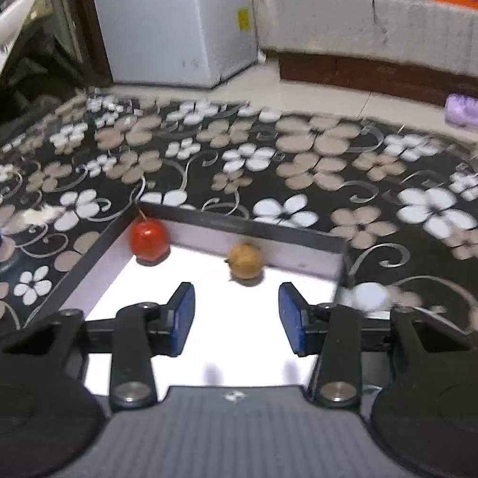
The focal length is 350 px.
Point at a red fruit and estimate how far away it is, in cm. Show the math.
Location: (148, 239)
Endpoints: (141, 219), (155, 261)
Size in pixels = √((155 - 141)² + (261 - 219)²) = 44 px
Physical size ≈ 3.5 cm
Distance = focal length · physical size / size in pixels = 350 · 3.5 / 44 = 27.8 cm
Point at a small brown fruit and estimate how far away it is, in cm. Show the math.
Location: (245, 260)
Endpoints: (227, 257), (262, 266)
Size in pixels = √((262 - 227)² + (266 - 257)²) = 36 px
Physical size ≈ 2.6 cm
Distance = focal length · physical size / size in pixels = 350 · 2.6 / 36 = 25.3 cm
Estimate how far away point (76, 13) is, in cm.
186.1
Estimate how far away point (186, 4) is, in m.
1.544
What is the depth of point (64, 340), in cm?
7.0
